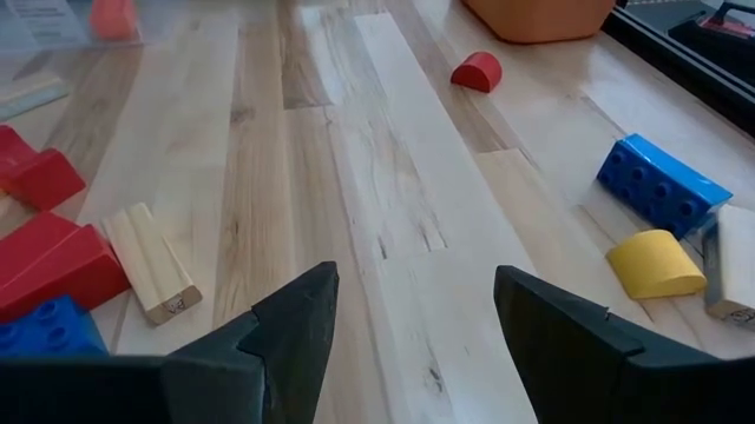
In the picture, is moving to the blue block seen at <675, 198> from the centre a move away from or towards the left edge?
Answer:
away from
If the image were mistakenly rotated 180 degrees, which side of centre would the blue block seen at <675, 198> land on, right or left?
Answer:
left
